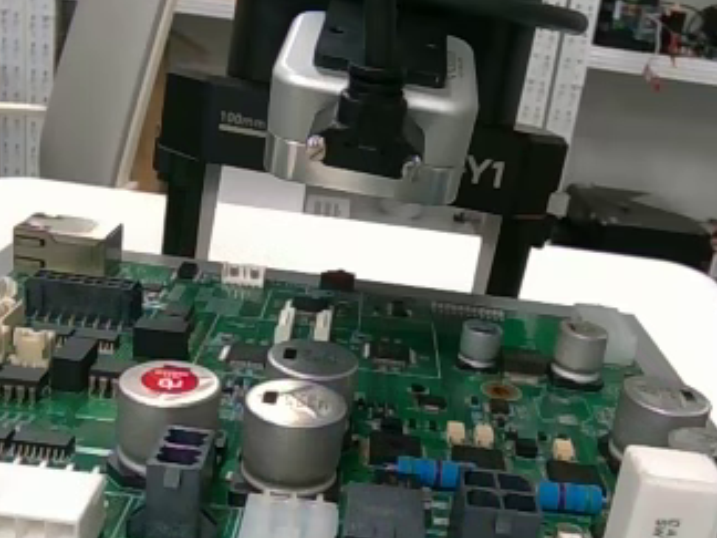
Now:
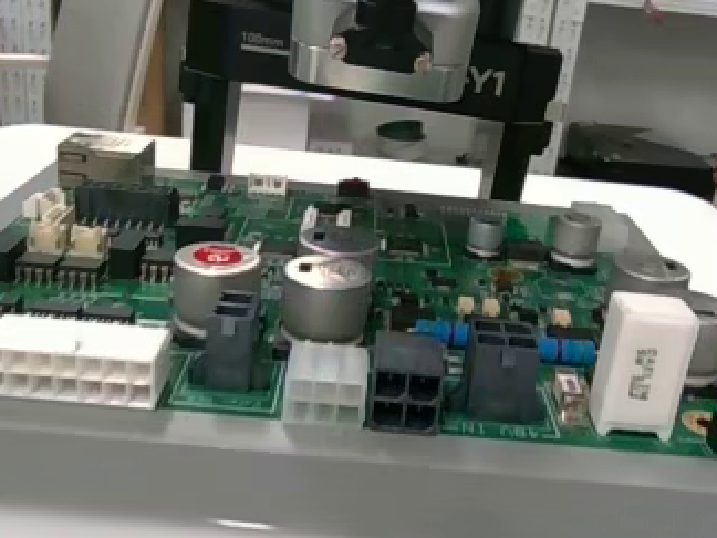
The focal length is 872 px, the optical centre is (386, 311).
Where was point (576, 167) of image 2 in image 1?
[574, 231]
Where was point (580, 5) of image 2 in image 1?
[580, 70]
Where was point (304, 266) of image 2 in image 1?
[269, 395]
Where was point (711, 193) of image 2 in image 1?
[708, 260]
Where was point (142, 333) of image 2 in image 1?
[73, 478]
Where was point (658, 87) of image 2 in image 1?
[656, 151]
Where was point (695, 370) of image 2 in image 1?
out of view
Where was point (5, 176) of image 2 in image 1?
out of view
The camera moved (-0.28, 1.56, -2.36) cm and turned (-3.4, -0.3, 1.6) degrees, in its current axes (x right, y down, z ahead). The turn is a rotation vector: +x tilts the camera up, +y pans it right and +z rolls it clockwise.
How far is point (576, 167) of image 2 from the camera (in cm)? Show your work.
Same point in image 1: (574, 231)
Lens distortion: small
With the camera's turn undone = (574, 231) rotated by (3.4, 0.3, -1.6) degrees = (577, 173)
Parallax in y = 173 - 167 = 6 px, too small to triangulate
Estimated depth: about 264.2 cm
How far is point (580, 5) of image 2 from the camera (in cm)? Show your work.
Same point in image 1: (580, 70)
Lens distortion: small
With the camera's turn undone = (580, 70) rotated by (3.4, 0.3, -1.6) degrees = (581, 7)
Parallax in y = 7 - 5 = 2 px, too small to triangulate
Estimated depth: about 228.7 cm
